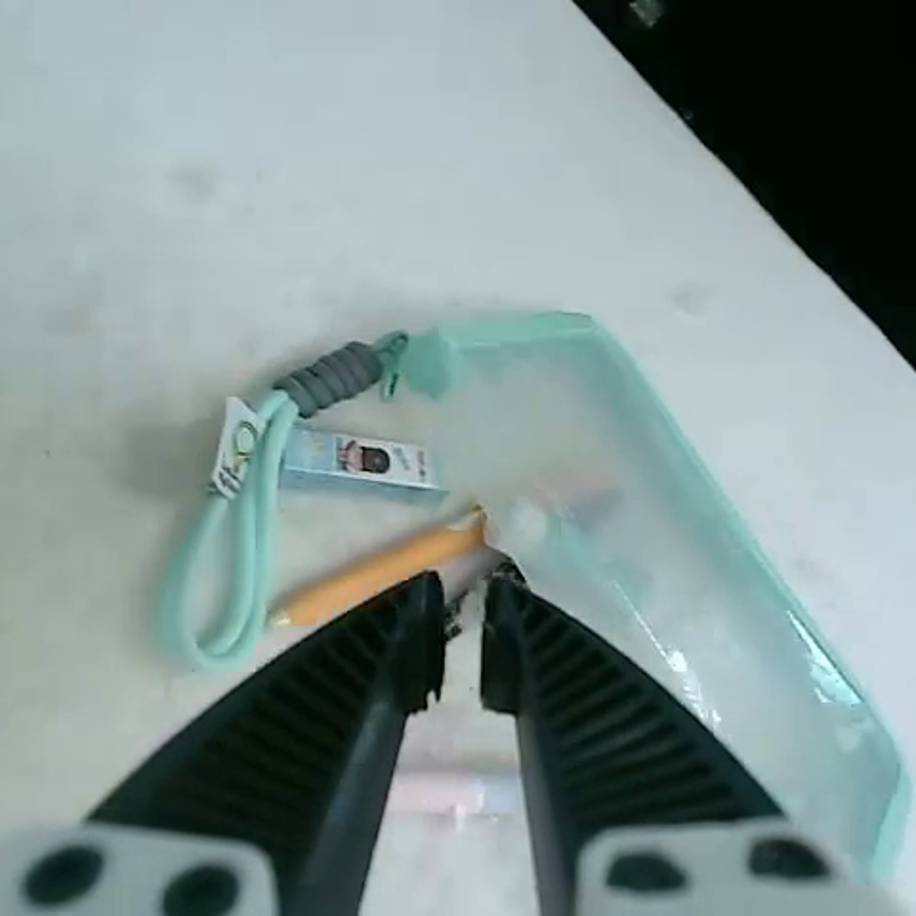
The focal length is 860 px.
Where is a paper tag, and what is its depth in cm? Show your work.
Pixel: (243, 424)
Endpoints: (228, 496), (247, 405)
Size in the image = sqrt((247 - 228)^2 + (496 - 405)^2) = 93 px
Real size: about 3.0 cm
Distance from the camera = focal length * real size / size in the image = 860 * 3.0 / 93 = 27.7 cm
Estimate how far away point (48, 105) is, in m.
0.30
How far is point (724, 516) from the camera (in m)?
0.37
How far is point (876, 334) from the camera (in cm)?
47.3
